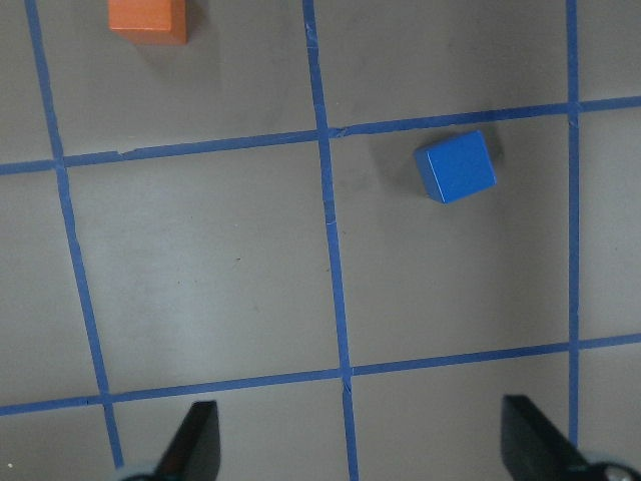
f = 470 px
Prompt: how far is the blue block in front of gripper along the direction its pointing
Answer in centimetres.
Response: Around 24.6 cm

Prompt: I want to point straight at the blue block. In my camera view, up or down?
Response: Up

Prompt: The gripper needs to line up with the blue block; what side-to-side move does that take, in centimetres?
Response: Right: 10.0 cm

